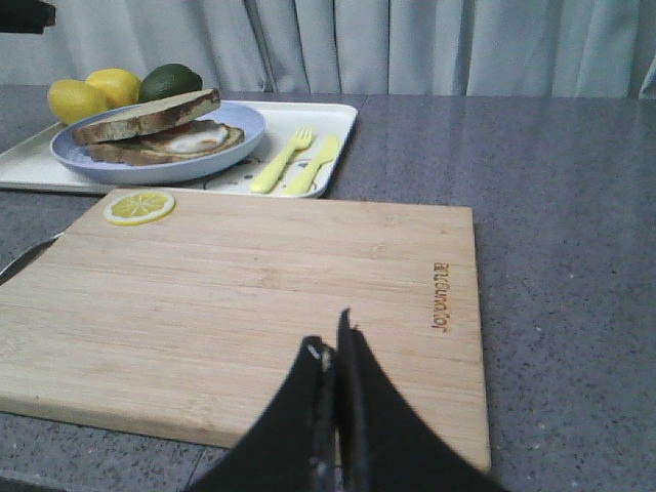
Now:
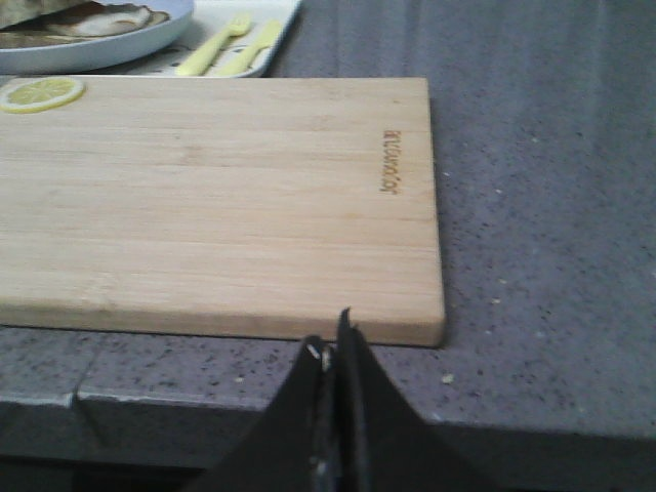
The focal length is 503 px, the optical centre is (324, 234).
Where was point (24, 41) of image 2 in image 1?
[122, 153]
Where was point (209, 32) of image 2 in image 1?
[277, 144]
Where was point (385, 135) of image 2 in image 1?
[435, 268]
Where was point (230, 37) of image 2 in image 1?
[295, 151]
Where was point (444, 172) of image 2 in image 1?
[488, 305]
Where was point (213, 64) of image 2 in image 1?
[281, 178]
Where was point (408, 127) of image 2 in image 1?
[455, 260]
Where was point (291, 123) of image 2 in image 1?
[353, 249]
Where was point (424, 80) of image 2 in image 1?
[469, 210]
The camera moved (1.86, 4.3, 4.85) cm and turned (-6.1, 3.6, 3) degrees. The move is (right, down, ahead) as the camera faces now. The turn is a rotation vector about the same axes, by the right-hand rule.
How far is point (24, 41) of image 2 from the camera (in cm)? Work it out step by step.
Same point in image 1: (122, 153)
Lens distortion: small
Corrected for the turn = (122, 153) rotated by (6.1, -3.6, -3) degrees = (74, 106)
Parallax in y = 106 - 41 = 65 px
Pixels from centre = 106 - 234 = -128 px
Depth = (focal length * move down - pixels from centre * move ahead) / parallax = (503 * 4.3 - (-128) * 4.85) / 65 = (2162.9 - (-620.8)) / 65 = 2783.7 / 65 = 42.8 cm
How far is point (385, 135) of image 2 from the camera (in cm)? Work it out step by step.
Same point in image 1: (435, 268)
Lens distortion: small
Corrected for the turn = (435, 268) rotated by (6.1, -3.6, -3) degrees = (402, 209)
Parallax in y = 209 - 135 = 74 px
Pixels from centre = 209 - 234 = -25 px
Depth = (focal length * move down - pixels from centre * move ahead) / parallax = (503 * 4.3 - (-25) * 4.85) / 74 = (2162.9 - (-121.25)) / 74 = 2284.15 / 74 = 30.9 cm
